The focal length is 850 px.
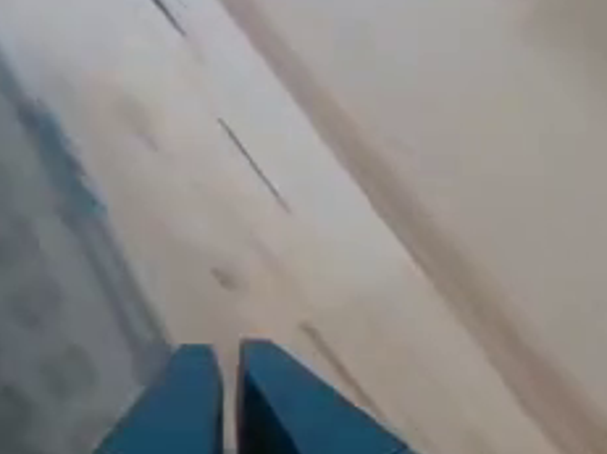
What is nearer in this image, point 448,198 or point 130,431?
point 130,431

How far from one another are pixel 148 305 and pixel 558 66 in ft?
0.323

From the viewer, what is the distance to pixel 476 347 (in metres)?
0.169

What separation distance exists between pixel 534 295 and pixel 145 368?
76 millimetres

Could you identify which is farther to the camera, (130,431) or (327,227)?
(327,227)

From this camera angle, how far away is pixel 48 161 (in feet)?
0.624

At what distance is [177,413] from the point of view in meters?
0.081

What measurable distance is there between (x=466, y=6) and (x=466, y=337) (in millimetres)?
75

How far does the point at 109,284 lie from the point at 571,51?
10.8 centimetres

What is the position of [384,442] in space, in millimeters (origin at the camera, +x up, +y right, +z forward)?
(-19, 7, 77)

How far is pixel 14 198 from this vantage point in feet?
0.618

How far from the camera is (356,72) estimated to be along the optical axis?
195 millimetres

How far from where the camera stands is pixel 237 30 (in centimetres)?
20.4

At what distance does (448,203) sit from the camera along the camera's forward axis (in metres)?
0.181

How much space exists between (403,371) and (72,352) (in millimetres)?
67

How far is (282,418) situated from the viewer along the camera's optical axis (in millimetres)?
81

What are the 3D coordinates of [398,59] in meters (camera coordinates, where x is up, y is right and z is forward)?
(0.037, 0.020, 0.195)

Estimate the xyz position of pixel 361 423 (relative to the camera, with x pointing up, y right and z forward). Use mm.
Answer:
(-18, 5, 81)

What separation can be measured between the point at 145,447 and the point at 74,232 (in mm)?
118

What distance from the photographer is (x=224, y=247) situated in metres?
0.183

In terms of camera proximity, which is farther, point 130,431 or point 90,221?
point 90,221
